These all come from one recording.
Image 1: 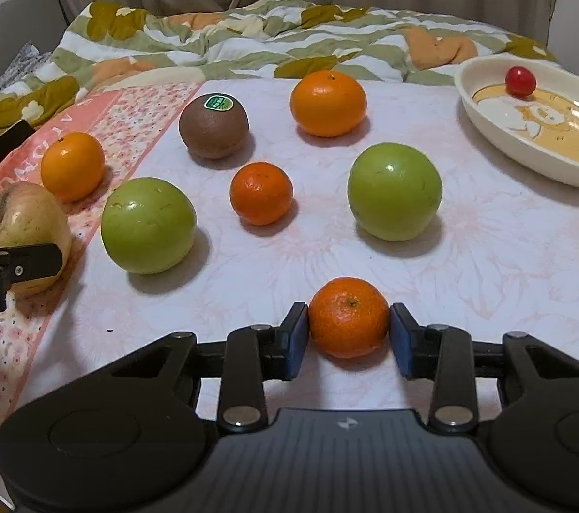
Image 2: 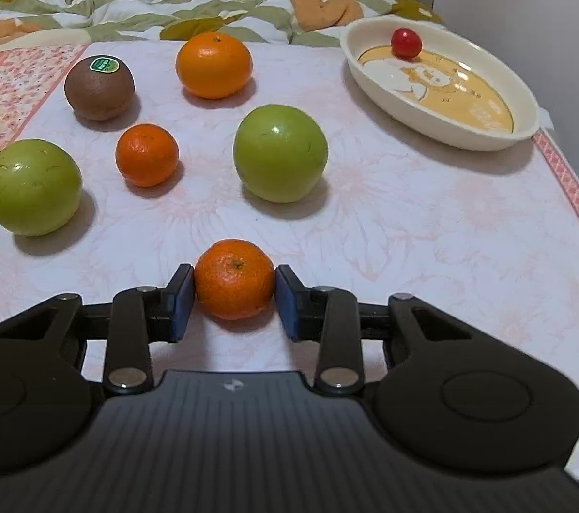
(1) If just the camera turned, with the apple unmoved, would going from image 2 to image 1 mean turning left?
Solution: Yes.
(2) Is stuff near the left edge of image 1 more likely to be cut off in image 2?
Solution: Yes.
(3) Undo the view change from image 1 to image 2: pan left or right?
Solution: Left.
